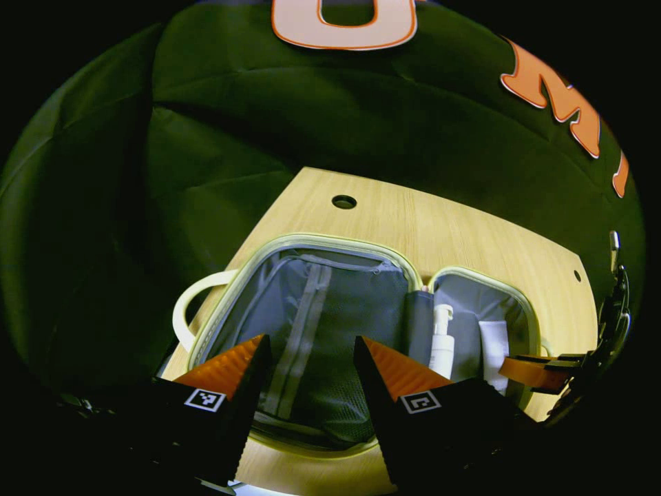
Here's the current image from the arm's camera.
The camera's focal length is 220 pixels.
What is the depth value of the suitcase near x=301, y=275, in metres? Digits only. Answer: 0.313
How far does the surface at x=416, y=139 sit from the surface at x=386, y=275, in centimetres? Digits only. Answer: 34.8
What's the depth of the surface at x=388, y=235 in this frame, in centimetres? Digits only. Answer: 45.1
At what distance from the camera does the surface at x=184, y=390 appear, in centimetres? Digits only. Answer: 5.6
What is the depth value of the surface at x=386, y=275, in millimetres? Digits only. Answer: 303
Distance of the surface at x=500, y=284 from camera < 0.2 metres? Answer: no
